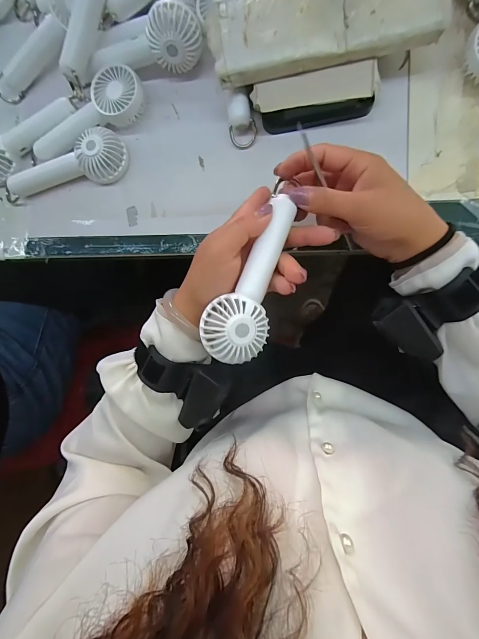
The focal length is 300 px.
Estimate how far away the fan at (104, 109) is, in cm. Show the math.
Endpoints: (126, 65), (39, 161)
Real size ≈ 15.3 cm
Apparent size = sqrt((126 - 39)^2 + (161 - 65)^2) = 130 px
Distance from the camera = focal length * real size / apparent size = 300 * 15.3 / 130 = 35.3 cm
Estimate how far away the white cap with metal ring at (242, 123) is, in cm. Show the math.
Endpoints: (234, 92), (248, 148)
Real size ≈ 6.4 cm
Apparent size = sqrt((248 - 234)^2 + (148 - 92)^2) = 58 px
Distance from the camera = focal length * real size / apparent size = 300 * 6.4 / 58 = 33.1 cm
